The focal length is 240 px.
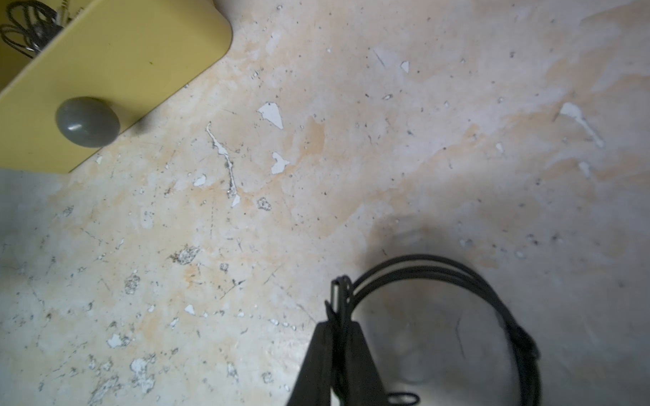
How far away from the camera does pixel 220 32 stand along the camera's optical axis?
5.79 inches

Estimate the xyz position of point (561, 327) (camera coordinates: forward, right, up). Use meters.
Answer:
(0.089, 0.090, -0.044)

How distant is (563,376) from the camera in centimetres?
8.8

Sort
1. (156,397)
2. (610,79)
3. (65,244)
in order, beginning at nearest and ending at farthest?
(610,79)
(156,397)
(65,244)

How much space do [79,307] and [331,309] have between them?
224mm

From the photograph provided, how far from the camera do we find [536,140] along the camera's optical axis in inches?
3.77

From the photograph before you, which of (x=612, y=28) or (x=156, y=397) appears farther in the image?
(x=156, y=397)

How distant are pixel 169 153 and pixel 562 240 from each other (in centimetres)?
22.1

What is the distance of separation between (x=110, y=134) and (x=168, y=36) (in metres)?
0.071

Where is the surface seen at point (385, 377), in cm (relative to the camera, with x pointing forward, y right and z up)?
(11.0, 2.8, -7.4)

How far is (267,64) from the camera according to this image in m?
0.146

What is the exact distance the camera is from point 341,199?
0.406ft

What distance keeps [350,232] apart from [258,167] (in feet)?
0.217

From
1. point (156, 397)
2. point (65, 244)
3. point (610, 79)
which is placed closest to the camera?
point (610, 79)

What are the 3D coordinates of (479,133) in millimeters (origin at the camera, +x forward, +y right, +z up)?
(103, 68, 28)

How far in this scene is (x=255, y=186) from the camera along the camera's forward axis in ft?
0.470

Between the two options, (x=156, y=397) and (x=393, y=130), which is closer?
(x=393, y=130)

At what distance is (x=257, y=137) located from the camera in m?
0.145

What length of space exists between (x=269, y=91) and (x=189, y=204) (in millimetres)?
86

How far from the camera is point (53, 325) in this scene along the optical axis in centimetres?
20.5

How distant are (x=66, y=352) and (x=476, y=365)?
0.287 m

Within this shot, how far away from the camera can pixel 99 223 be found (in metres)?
0.194
